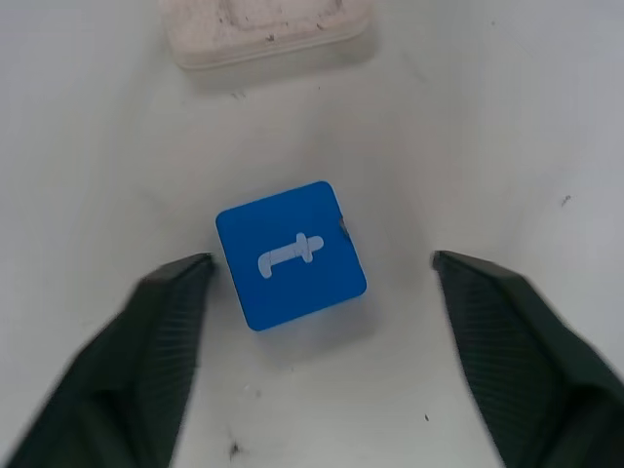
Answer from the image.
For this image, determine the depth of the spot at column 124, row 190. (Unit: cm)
Roughly 10.6 cm
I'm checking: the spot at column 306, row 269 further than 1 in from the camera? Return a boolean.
True
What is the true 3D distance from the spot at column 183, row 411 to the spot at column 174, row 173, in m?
Roughly 0.063 m
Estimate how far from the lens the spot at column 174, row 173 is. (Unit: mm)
Roughly 108 mm
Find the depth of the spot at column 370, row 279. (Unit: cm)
Roughly 10.4 cm
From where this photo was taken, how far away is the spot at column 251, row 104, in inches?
Roughly 4.5 in
